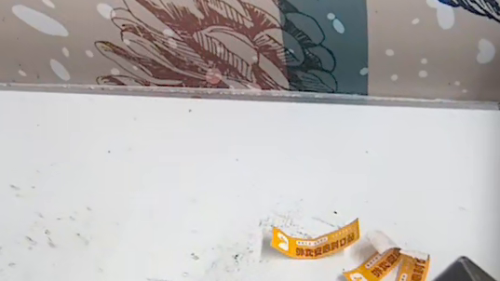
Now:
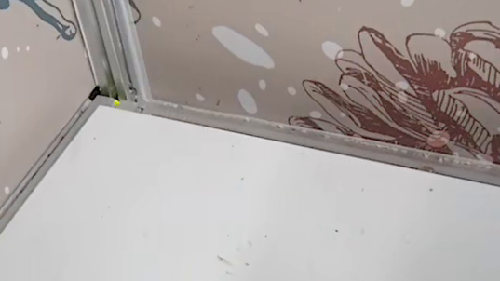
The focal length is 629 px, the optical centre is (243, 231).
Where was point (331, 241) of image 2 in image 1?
[104, 160]
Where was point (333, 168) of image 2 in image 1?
[113, 107]
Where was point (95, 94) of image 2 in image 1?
out of view
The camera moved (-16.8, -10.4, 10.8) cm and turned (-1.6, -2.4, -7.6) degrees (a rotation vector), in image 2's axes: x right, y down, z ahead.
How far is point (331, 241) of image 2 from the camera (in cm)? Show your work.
In image 1: (104, 160)
Lens distortion: small
Corrected for the turn = (104, 160) rotated by (1.6, 2.4, 7.6) degrees = (143, 127)
Shift in x = 143 − 331 = -188 px
Pixels from centre = 143 − 243 = -100 px
Depth = (focal length × move right − pixels from centre × move ahead) / shift = (629 × (-16.8) − (-100) × 10.8) / (-188) = (-10567.2 − (-1080)) / (-188) = -9487.2 / (-188) = 50.5 cm
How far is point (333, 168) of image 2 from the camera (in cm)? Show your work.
In image 1: (113, 107)
Lens distortion: small, but non-square pixels can throw off triangulation
Depth by eye ≈ 54.7 cm
